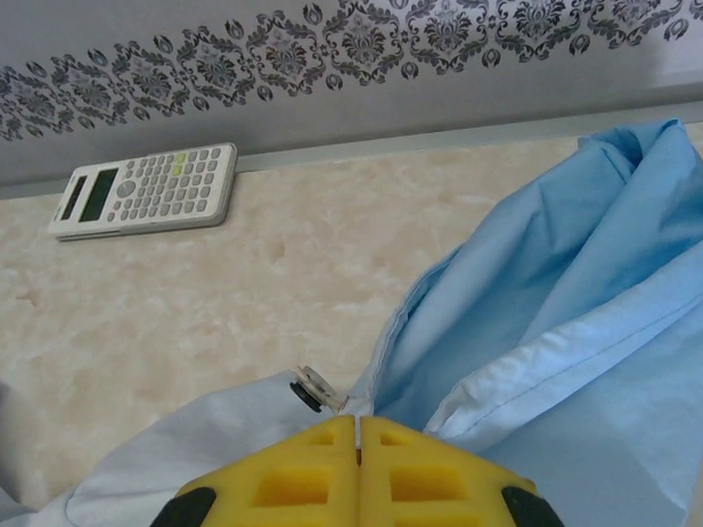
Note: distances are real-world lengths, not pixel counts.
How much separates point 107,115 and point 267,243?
201 millimetres

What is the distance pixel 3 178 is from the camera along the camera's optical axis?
489 millimetres

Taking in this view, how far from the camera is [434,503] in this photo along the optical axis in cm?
6.0

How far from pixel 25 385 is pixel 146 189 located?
0.179 meters

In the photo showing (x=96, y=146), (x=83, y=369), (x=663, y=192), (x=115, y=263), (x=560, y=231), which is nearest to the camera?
(x=663, y=192)

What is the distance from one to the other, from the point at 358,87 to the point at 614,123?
7.81 inches

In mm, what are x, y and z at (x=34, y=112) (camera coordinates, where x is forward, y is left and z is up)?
(405, 286, 137)

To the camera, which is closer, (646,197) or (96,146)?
(646,197)

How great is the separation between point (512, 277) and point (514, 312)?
0.020 metres

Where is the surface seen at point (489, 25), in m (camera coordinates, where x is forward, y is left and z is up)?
(0.307, -0.094, 0.163)

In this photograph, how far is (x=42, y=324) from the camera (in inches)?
14.18

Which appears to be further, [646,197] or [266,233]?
[266,233]

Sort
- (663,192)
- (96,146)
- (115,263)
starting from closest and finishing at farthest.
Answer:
(663,192)
(115,263)
(96,146)

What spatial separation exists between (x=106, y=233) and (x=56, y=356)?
108mm

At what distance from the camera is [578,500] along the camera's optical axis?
198mm

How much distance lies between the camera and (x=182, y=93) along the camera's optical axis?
376 millimetres

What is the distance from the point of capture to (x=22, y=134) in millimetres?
431

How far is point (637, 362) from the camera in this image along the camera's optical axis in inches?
8.14

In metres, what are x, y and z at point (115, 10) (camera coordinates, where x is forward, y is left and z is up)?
(0.317, 0.167, 0.179)

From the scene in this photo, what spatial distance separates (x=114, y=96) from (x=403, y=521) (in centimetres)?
42.6

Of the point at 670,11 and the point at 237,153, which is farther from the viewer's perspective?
the point at 237,153

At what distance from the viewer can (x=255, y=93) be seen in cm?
37.1

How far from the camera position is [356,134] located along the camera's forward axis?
0.401 metres
